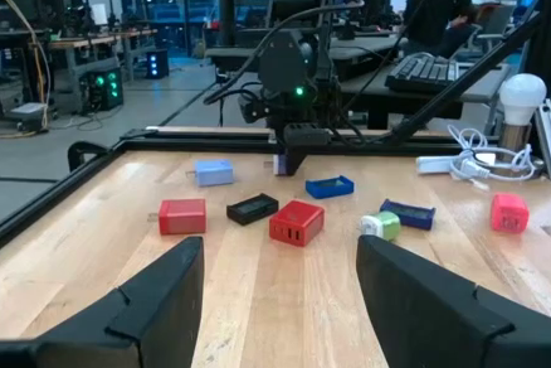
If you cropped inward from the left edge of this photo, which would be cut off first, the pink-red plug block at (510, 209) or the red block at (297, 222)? the red block
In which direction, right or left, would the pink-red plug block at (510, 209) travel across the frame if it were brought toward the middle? left
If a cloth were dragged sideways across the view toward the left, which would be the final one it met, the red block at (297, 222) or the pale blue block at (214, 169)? the pale blue block
